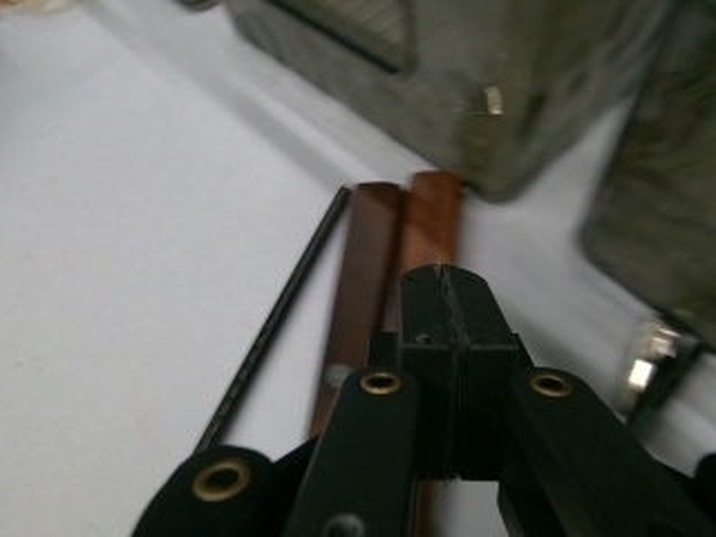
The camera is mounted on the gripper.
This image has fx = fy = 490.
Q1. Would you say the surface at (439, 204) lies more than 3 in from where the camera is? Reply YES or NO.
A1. YES

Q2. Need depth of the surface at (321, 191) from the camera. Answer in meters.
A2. 0.161

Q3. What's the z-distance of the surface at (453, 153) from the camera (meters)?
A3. 0.142

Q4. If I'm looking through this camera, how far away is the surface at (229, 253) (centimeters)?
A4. 15.5

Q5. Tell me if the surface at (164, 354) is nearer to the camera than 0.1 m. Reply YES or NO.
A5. NO

